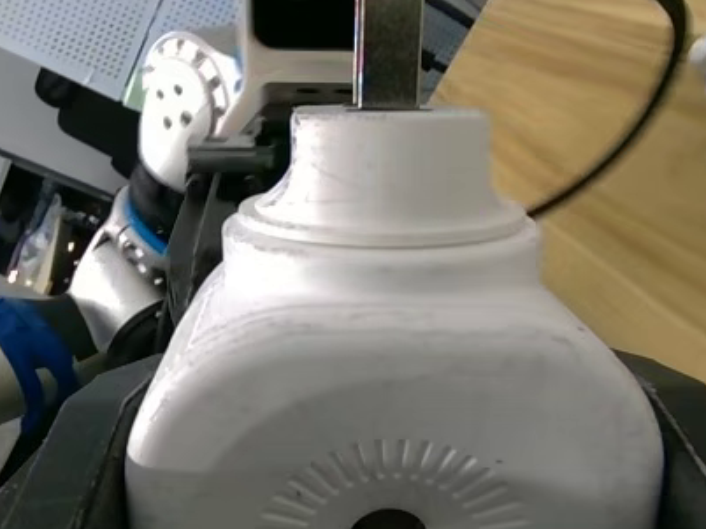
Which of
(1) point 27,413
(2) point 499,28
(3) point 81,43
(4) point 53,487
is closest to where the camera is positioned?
(4) point 53,487

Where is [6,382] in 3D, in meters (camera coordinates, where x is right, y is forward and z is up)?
(-0.167, 0.316, -0.057)

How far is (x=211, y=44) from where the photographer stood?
30.4 cm

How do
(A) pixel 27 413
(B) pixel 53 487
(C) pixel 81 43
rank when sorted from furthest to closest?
(C) pixel 81 43 > (A) pixel 27 413 > (B) pixel 53 487

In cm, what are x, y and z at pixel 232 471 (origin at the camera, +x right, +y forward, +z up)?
(-1.2, 6.6, -2.1)

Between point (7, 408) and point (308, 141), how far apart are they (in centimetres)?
30.7

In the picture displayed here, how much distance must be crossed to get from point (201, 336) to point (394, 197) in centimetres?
2.4

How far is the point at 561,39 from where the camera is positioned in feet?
1.770

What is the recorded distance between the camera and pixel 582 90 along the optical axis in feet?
1.612

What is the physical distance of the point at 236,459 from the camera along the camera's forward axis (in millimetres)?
66

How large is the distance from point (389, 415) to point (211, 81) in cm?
26.3

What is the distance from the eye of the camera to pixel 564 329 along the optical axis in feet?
0.225

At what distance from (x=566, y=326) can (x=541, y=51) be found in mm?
535

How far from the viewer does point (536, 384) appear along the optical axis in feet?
0.218

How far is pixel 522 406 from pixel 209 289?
0.039 metres

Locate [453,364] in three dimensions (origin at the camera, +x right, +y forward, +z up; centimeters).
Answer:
(1.0, 6.5, -1.0)

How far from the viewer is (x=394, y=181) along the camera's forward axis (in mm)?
69

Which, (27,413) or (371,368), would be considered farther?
(27,413)

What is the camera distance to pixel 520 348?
66 mm

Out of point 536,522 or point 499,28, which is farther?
point 499,28

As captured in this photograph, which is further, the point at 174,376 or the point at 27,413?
the point at 27,413

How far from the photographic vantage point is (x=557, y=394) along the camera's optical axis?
0.219ft

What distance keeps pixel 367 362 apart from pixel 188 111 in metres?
0.268
